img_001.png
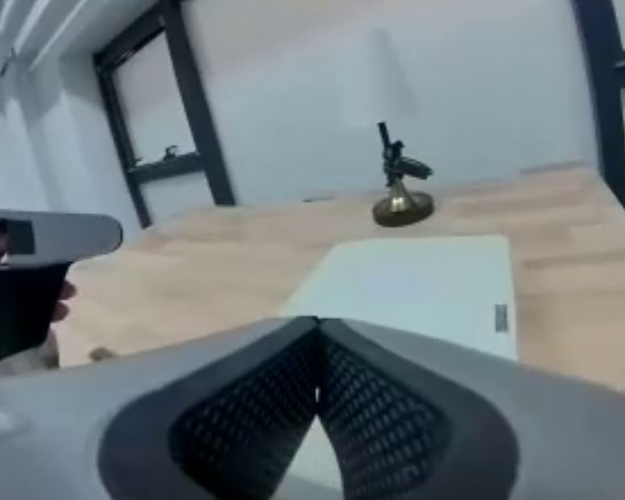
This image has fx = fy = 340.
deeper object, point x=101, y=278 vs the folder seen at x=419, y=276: Point x=101, y=278.
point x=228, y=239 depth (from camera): 870 millimetres.
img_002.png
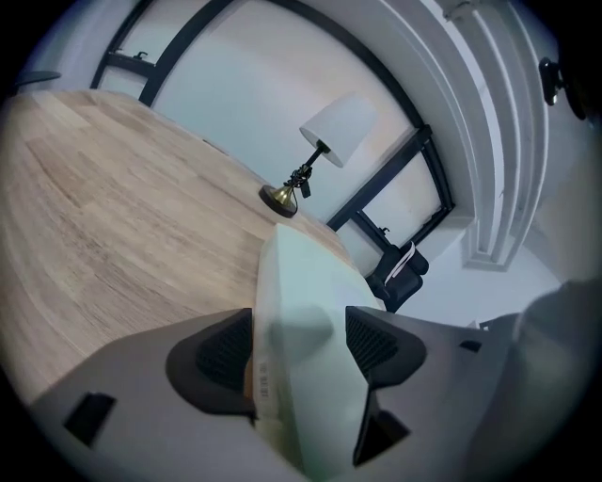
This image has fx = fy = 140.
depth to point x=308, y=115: 661 millimetres.
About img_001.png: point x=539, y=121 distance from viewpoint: 885 millimetres.
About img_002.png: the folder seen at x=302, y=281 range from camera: 113 millimetres.
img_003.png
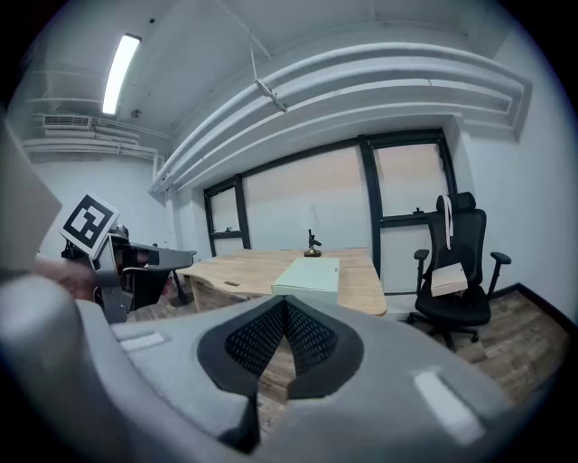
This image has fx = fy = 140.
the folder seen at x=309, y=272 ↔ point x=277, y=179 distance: 1340 millimetres.
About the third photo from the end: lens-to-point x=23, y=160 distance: 2099 millimetres.
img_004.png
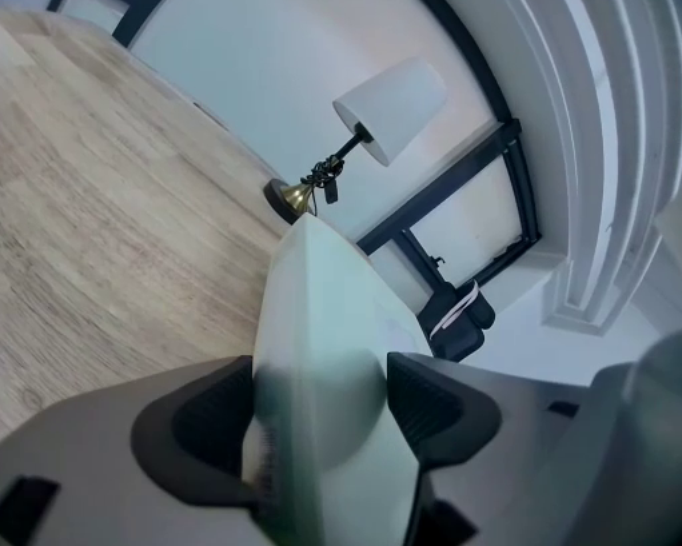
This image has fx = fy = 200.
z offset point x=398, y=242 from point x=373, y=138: 790 millimetres.
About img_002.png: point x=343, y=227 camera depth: 1100 millimetres.
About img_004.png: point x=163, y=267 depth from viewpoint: 120 millimetres.
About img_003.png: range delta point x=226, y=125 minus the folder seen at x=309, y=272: 460 millimetres.
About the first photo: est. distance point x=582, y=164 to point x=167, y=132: 1940 millimetres.
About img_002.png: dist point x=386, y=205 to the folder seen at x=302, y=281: 1186 millimetres.
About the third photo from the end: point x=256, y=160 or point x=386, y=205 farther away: Point x=386, y=205.
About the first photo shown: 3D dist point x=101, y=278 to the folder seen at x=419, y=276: 819 millimetres.
